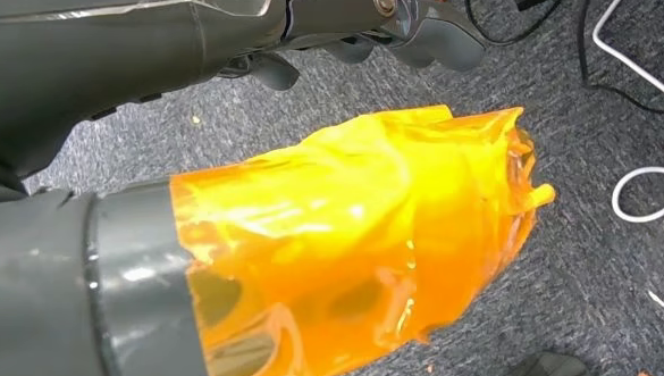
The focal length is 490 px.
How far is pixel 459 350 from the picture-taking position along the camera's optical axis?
681 millimetres

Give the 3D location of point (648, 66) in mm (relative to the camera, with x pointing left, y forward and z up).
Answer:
(-428, 636, 164)

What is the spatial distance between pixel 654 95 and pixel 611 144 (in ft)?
0.275

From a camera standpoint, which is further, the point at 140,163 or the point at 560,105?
the point at 140,163

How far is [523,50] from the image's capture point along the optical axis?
2.369ft

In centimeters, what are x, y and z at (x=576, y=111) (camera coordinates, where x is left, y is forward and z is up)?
(-34.3, 67.0, 10.7)

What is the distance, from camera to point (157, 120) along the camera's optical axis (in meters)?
1.013

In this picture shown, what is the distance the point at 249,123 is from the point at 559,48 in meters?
0.542

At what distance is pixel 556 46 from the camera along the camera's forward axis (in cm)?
70.0

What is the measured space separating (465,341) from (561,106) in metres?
0.358

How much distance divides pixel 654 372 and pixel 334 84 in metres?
0.626

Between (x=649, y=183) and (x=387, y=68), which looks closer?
(x=649, y=183)

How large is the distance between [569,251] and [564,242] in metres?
0.013

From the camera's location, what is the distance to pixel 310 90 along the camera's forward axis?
34.68 inches

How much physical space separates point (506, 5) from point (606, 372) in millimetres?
542

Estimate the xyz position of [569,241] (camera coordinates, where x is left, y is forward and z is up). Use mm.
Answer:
(-318, 642, -71)

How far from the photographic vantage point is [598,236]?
626 millimetres

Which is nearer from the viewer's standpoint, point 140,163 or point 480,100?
point 480,100

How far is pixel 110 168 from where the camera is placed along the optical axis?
103.7 centimetres

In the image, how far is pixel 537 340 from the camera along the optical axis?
25.07 inches

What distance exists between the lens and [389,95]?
811mm
